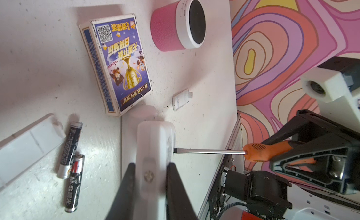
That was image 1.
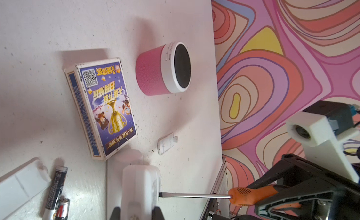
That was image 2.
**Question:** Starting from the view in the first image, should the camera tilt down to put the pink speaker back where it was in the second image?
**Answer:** no

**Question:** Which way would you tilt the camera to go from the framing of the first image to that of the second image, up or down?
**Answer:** up

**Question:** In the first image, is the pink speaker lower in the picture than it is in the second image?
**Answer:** no

